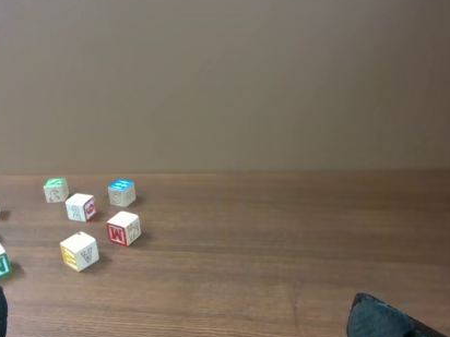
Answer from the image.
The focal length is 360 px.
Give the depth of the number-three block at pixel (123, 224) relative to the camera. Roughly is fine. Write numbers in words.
forty-four centimetres
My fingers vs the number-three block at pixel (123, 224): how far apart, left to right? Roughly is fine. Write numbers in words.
seven centimetres left
